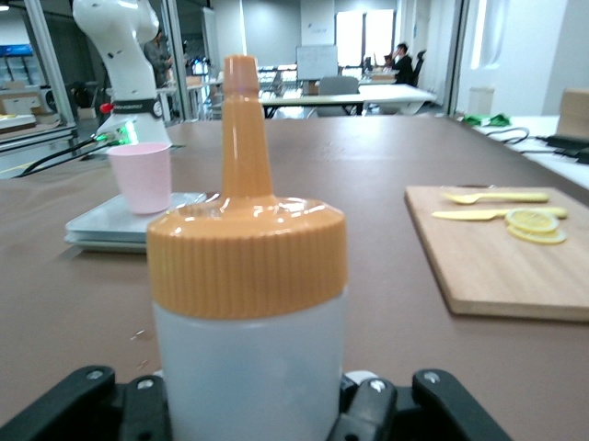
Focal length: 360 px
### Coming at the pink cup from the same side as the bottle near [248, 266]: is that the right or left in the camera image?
right

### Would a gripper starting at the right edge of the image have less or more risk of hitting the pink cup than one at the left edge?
less

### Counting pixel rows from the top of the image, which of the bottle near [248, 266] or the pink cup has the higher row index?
the bottle

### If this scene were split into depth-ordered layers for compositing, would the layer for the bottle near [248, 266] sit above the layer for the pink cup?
yes

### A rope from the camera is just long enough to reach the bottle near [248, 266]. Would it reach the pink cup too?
no

